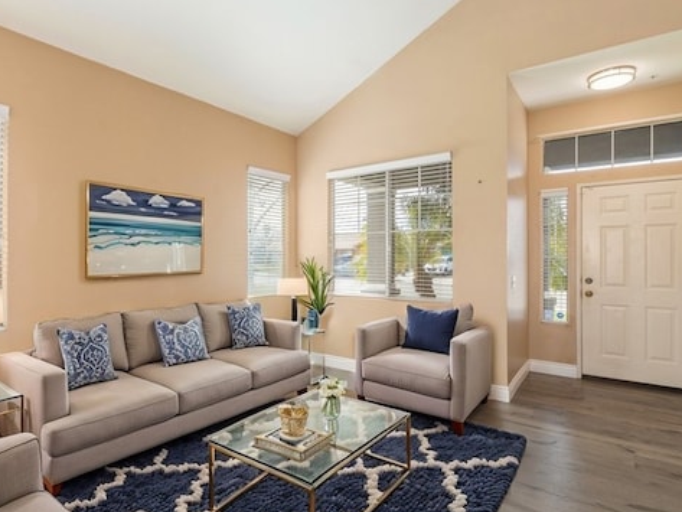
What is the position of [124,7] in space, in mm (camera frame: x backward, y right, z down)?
(-2960, -1545, -1767)

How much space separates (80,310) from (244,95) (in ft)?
8.46

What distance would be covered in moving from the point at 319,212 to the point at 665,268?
3494 millimetres

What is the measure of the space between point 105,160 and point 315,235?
2485 mm

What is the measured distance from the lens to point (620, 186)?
15.1ft

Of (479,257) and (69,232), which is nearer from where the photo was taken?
(69,232)

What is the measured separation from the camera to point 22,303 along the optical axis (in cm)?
286

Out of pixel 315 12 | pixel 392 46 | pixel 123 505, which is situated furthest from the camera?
pixel 392 46

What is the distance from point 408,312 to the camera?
402 centimetres

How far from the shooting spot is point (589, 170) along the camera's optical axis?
4.76 m

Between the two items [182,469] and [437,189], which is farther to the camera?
[437,189]

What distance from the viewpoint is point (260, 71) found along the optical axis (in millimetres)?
4085

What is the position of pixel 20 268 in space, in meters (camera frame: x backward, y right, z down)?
(-2.86, -2.27, 0.09)

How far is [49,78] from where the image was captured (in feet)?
9.90

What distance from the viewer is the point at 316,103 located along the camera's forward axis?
16.0 ft

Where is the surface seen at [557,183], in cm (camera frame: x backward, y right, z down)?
(-489, 231, -78)

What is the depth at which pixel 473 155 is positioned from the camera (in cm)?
413

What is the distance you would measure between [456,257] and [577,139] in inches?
77.2

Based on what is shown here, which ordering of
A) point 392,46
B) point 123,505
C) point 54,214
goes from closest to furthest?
1. point 123,505
2. point 54,214
3. point 392,46

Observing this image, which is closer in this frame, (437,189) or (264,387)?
(264,387)

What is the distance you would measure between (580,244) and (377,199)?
218 cm

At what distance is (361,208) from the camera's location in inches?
194

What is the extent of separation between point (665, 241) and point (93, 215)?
5.20 meters
